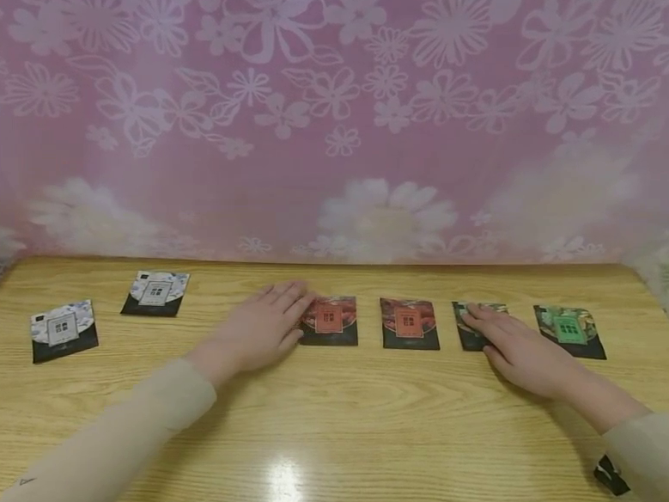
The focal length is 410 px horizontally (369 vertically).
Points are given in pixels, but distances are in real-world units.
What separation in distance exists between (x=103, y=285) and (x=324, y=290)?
1.084 feet

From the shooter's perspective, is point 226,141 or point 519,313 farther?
point 519,313

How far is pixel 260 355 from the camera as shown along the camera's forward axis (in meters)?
0.480

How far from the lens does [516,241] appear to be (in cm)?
58.6

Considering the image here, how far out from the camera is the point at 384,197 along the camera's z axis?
0.518 metres

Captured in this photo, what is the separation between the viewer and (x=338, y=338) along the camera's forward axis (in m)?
0.554

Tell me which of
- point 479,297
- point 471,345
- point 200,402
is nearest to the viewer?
point 200,402

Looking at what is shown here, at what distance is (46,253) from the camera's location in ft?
2.065

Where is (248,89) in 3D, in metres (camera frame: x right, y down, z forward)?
(-0.079, -0.163, 0.385)

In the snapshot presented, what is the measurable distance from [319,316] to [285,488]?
0.788 feet

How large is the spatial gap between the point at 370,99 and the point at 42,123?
32.6 centimetres

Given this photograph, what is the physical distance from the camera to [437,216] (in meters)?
0.546

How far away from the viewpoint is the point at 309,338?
1.810 feet

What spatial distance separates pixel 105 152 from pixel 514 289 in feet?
1.937

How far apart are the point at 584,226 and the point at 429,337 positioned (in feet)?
0.855

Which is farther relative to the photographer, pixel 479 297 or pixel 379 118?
pixel 479 297

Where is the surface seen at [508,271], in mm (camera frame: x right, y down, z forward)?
(276, 37, 668)

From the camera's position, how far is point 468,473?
443 mm

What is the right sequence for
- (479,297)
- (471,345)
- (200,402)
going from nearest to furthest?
(200,402) < (471,345) < (479,297)

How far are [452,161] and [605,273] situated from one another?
14.95 inches

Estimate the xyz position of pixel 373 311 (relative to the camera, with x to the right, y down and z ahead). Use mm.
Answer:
(56, 97, 589)

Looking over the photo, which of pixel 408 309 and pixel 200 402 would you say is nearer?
pixel 200 402

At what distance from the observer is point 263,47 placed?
358 mm
